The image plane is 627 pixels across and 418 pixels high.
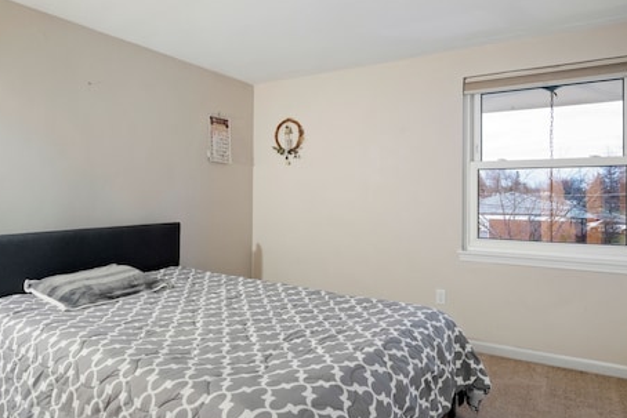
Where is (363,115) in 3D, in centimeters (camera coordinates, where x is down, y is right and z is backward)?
(-82, 43, -376)

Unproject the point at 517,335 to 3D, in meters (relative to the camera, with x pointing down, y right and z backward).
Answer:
(0.89, 1.43, -3.34)

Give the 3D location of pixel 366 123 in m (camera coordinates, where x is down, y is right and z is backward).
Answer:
(-0.75, 0.45, -3.76)

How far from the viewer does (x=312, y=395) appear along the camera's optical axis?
135cm

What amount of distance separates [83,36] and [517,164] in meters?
3.23

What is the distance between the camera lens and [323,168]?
397 centimetres

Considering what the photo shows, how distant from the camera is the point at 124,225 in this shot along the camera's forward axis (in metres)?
3.03

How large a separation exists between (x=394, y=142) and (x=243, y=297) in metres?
1.90

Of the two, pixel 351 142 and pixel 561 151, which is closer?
pixel 561 151

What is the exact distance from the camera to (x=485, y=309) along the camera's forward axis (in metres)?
3.43

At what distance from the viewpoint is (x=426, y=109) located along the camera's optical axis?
352cm

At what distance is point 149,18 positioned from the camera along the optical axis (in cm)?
260

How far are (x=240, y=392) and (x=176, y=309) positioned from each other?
1014 millimetres

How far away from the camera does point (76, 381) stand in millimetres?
1575

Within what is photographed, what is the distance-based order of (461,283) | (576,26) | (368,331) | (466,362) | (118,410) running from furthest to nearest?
(461,283), (576,26), (466,362), (368,331), (118,410)

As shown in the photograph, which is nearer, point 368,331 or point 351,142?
point 368,331

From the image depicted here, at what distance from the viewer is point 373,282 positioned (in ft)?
12.5

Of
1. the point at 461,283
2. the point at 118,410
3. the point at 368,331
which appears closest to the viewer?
the point at 118,410

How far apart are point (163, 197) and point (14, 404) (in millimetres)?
1843

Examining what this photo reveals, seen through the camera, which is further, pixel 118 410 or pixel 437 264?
pixel 437 264

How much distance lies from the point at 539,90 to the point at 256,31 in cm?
213

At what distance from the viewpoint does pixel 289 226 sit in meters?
4.18

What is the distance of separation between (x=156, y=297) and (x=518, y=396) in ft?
7.18
